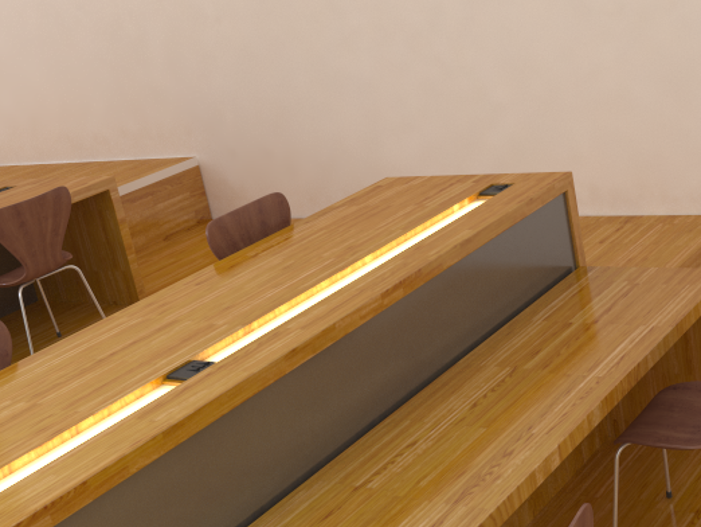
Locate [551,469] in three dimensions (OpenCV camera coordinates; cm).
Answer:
(46, 47, 269)

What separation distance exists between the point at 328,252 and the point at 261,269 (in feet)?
0.66

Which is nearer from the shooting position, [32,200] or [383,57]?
[32,200]

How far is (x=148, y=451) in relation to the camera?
2.45 meters

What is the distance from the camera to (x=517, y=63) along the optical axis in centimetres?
545

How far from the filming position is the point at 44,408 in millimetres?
2751

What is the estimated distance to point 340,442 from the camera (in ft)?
9.67

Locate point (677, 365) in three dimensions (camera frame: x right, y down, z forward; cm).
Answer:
(105, 33, 375)

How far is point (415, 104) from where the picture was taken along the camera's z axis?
588 cm

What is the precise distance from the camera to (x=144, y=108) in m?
7.03

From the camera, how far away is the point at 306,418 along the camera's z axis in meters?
2.85

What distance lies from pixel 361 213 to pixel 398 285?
0.81m

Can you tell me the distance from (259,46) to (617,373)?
3.80 meters

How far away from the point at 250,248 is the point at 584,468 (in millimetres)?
1291

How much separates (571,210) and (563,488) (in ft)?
2.95

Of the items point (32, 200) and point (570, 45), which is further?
point (570, 45)

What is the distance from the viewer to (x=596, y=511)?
3562mm

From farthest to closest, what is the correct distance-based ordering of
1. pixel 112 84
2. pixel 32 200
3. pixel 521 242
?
pixel 112 84
pixel 32 200
pixel 521 242

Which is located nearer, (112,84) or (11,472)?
(11,472)

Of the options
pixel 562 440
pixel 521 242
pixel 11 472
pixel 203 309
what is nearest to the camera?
pixel 11 472

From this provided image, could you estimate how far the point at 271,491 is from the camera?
2757 millimetres

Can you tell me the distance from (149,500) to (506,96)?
3.51 metres

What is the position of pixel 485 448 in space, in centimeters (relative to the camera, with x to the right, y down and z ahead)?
(32, 43, 278)
